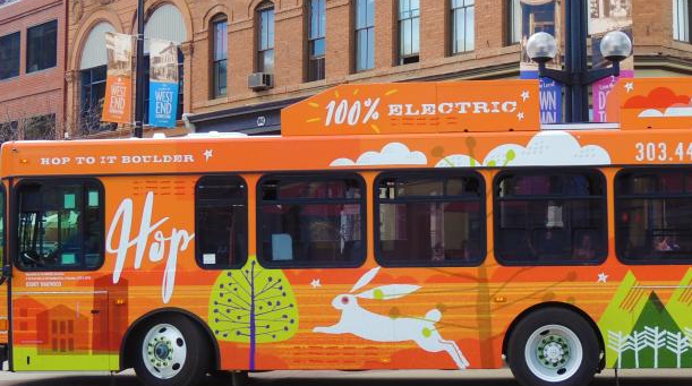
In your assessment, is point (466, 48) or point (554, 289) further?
point (466, 48)

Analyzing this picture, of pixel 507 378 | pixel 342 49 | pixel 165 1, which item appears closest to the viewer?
pixel 507 378

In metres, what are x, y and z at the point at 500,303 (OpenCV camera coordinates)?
(1.70, 1.23, 11.82)

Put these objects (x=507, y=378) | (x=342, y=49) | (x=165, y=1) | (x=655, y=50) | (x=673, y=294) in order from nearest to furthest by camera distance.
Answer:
1. (x=673, y=294)
2. (x=507, y=378)
3. (x=655, y=50)
4. (x=342, y=49)
5. (x=165, y=1)

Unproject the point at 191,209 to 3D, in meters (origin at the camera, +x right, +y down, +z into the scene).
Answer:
(-1.77, 0.19, 12.52)

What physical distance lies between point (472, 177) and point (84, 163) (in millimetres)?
4538

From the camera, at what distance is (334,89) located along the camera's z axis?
40.5 feet

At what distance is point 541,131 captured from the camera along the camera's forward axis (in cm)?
1190

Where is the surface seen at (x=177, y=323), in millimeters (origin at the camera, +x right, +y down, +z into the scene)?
(-1930, 1493, 12538)

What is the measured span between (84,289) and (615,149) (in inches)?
247

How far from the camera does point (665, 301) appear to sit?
11.6 metres

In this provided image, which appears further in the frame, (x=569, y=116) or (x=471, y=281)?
(x=569, y=116)

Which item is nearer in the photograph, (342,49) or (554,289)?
(554,289)

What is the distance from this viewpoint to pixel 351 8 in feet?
82.9

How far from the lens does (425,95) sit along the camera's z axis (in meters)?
12.2

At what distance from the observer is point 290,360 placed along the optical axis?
12.2 m

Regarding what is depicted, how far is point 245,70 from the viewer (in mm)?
28103

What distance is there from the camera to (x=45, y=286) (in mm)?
12729

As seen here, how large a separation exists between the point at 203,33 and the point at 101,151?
57.0 feet

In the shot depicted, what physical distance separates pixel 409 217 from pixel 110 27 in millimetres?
24771

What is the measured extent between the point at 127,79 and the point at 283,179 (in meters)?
12.5

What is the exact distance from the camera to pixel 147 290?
1254cm

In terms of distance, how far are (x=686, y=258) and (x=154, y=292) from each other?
19.7 feet
